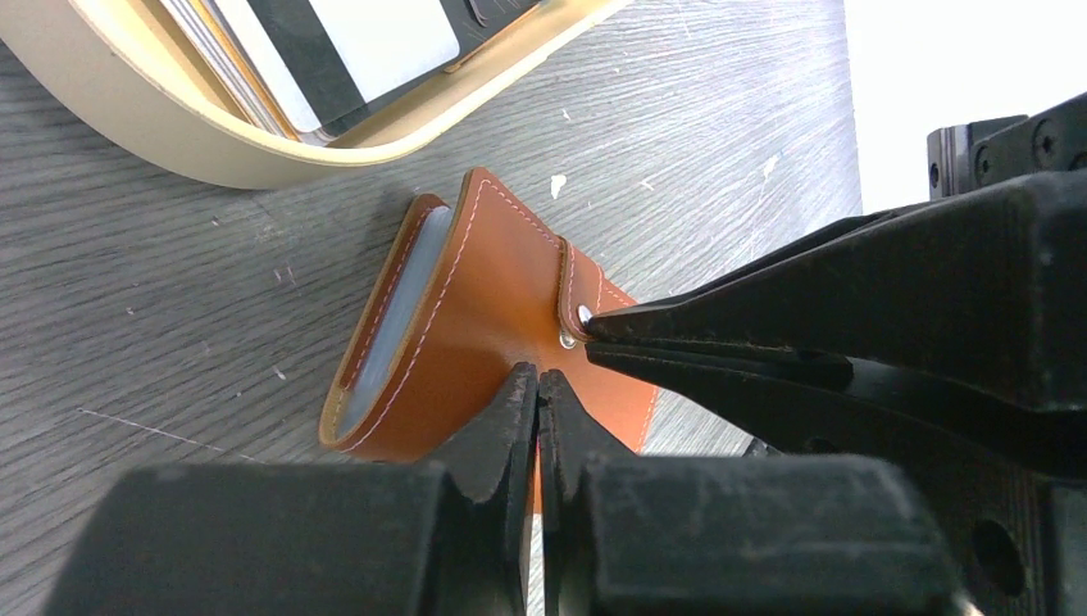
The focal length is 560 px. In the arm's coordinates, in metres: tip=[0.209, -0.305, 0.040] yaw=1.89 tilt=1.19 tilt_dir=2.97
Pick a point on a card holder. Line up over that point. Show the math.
Card holder: at (514, 282)
Spot straight below the gripper: (534, 377)
Error right in the picture ≈ -0.007 m
Error up in the picture ≈ 0.026 m
Picture right, in the arm's axes = (cos(yaw), sin(yaw)) = (cos(1.89), sin(1.89)) = (-0.314, 0.949)
Picture up, in the arm's axes = (-sin(yaw), cos(yaw)) = (-0.949, -0.314)
Move = error right · picture right + error up · picture up = -0.007 · (-0.314, 0.949) + 0.026 · (-0.949, -0.314) = (-0.022, -0.015) m
New position = tip + move = (0.209, -0.305) + (-0.022, -0.015) = (0.187, -0.320) m
Length of the move = √((-0.022)² + (-0.015)²) = 0.027 m
Lined up before the move (within 0.02 m)? 0.027 ≥ 0.02, so no
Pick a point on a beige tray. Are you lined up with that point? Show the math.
Beige tray: at (103, 50)
Spot straight below the gripper: (534, 377)
Error right in the picture ≈ -0.098 m
Error up in the picture ≈ 0.043 m
Picture right, in the arm's axes = (cos(yaw), sin(yaw)) = (cos(1.89), sin(1.89)) = (-0.314, 0.949)
Picture up, in the arm's axes = (-sin(yaw), cos(yaw)) = (-0.949, -0.314)
Move = error right · picture right + error up · picture up = -0.098 · (-0.314, 0.949) + 0.043 · (-0.949, -0.314) = (-0.010, -0.107) m
New position = tip + move = (0.209, -0.305) + (-0.010, -0.107) = (0.199, -0.412) m
Length of the move = √((-0.010)² + (-0.107)²) = 0.107 m
Lined up (within 0.02 m)? 0.107 ≥ 0.02, so no
